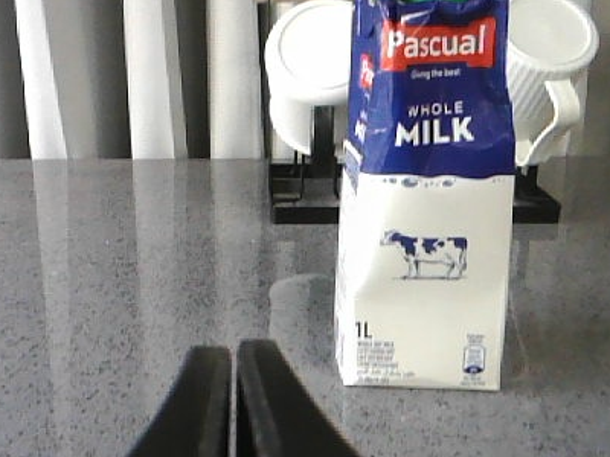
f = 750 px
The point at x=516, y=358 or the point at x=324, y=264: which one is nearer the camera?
the point at x=516, y=358
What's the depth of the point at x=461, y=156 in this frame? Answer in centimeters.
32.7 cm
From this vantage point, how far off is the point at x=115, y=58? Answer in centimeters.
76.4 cm
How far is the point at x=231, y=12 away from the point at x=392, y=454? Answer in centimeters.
51.3 cm
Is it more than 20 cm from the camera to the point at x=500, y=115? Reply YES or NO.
YES
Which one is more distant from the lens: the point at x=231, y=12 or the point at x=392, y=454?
the point at x=231, y=12
